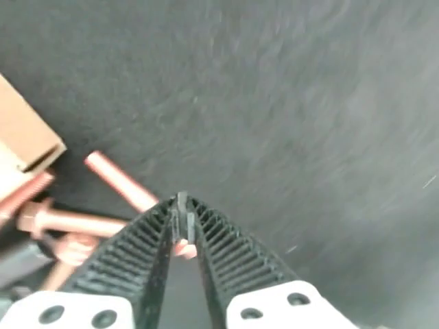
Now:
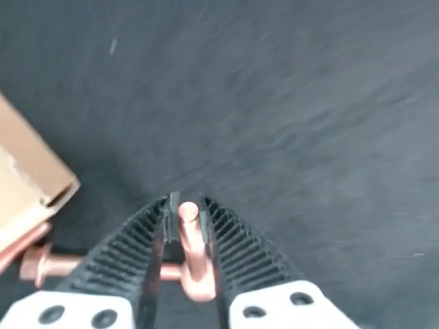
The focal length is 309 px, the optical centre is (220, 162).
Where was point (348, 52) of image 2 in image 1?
out of view
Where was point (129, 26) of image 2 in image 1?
out of view
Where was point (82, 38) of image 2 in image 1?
out of view
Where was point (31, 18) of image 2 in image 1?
out of view
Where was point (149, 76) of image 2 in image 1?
out of view
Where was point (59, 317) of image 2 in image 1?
on the gripper
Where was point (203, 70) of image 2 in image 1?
out of view
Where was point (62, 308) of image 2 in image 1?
on the gripper
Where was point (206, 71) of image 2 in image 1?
out of view
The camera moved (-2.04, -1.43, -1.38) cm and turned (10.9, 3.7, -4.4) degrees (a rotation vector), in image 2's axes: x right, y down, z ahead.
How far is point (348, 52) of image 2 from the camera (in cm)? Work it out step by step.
In image 1: out of view, so can't triangulate
Depth ≈ 20.7 cm
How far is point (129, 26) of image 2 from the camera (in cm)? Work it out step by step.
In image 1: out of view, so can't triangulate
Depth ≈ 19.3 cm
